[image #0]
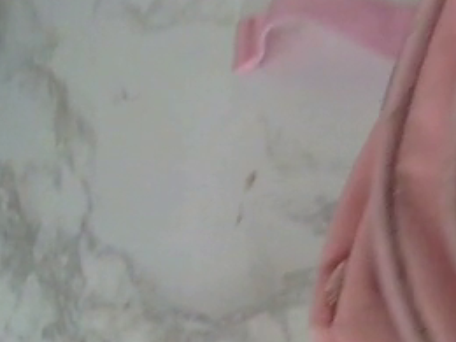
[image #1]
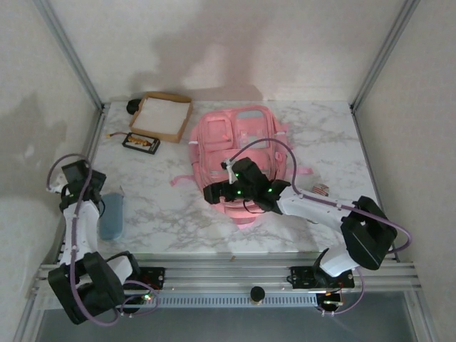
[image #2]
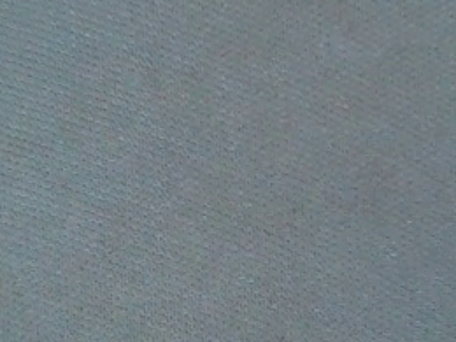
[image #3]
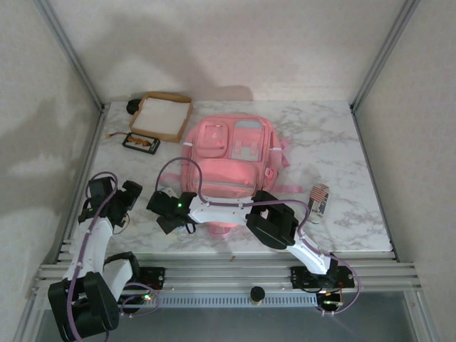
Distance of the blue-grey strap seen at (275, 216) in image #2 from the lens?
About 0.069 meters from the camera.

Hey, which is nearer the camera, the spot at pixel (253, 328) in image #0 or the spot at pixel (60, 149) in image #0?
The spot at pixel (253, 328) in image #0 is closer to the camera.

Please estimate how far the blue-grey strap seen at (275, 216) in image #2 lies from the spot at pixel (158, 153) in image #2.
Roughly 0.013 meters.

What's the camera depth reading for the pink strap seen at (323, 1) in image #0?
About 0.287 meters from the camera.

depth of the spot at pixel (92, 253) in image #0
It's 0.314 meters away.

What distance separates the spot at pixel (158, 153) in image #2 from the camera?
Approximately 0.071 meters.

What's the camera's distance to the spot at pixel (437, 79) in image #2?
Around 0.069 meters.

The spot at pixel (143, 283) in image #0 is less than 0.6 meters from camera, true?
Yes.

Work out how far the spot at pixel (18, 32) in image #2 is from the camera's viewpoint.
I'd say 0.073 meters.

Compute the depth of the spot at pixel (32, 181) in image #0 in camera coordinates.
Its depth is about 0.355 meters.

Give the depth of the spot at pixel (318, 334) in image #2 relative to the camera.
Estimated at 0.068 meters.

